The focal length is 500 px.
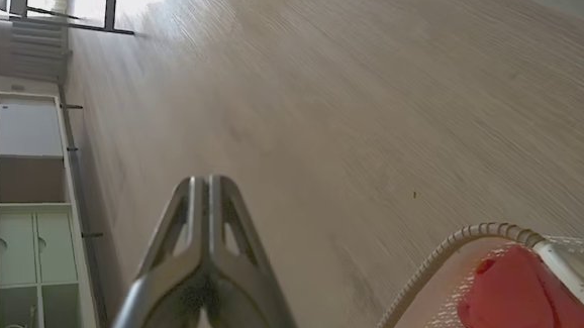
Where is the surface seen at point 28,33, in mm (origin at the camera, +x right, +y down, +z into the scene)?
(-1963, -967, 3423)

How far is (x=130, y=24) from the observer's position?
1.952m

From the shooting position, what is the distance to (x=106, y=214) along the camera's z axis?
2.314m

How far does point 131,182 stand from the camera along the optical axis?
1.943 meters

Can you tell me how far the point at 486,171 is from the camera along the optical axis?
1.920 ft

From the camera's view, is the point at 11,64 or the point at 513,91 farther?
the point at 11,64

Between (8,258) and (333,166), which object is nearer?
(333,166)

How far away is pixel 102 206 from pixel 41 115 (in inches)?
28.63

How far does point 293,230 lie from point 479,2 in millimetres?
505

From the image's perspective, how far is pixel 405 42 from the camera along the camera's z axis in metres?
0.676

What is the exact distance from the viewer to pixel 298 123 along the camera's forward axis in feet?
2.962

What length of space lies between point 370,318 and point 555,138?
0.365 m

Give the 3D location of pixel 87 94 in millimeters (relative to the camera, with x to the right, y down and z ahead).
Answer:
(-1217, -408, 2826)

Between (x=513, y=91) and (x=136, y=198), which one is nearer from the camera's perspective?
(x=513, y=91)

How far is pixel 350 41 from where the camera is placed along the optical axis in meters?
0.773

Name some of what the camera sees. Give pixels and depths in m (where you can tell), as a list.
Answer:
- low cabinet (31, 272): 1.848 m
- basket (426, 272)

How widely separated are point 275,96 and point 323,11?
20.5cm

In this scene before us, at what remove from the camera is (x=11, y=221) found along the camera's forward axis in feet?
6.585
